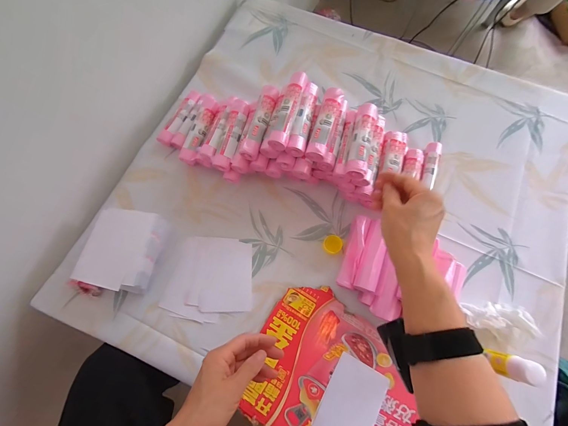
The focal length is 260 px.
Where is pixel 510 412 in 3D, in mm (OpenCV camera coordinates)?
(170, 150, 199)

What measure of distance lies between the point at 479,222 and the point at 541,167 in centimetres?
17.0

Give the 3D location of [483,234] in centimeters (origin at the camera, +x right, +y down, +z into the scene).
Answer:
(35.8, 3.8, 47.5)

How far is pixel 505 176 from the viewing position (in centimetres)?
49.9

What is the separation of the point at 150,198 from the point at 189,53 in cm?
34.0

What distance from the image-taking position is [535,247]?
46.2cm

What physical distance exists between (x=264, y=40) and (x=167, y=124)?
0.286 metres

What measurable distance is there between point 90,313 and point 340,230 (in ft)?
1.403

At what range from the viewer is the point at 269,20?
588 mm

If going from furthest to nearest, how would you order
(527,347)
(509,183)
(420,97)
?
(420,97), (509,183), (527,347)

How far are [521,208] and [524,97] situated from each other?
0.247 meters

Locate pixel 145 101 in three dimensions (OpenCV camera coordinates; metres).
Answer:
(-0.279, -0.223, 0.531)

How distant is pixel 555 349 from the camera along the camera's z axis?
418 mm

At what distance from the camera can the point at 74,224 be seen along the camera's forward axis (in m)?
0.472

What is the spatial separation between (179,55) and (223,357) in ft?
1.907

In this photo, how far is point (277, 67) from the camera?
1.842ft

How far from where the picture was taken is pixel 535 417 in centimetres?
39.9

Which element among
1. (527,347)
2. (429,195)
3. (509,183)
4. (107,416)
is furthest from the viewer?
(509,183)

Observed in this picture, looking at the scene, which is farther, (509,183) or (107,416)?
(509,183)

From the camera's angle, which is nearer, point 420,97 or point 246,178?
point 246,178

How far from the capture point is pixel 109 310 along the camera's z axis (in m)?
0.422

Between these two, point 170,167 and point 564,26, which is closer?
point 170,167

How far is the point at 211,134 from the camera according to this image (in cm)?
44.1
